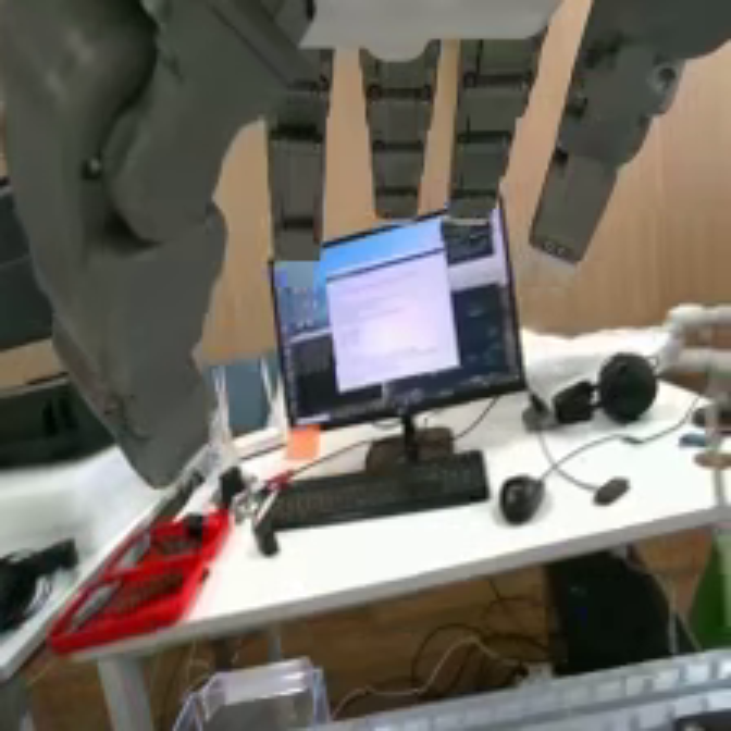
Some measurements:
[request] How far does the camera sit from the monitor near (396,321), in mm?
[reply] The distance between the lens and the monitor near (396,321) is 999 mm.
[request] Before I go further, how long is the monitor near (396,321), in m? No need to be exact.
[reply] End to end, the monitor near (396,321) spans about 0.53 m.
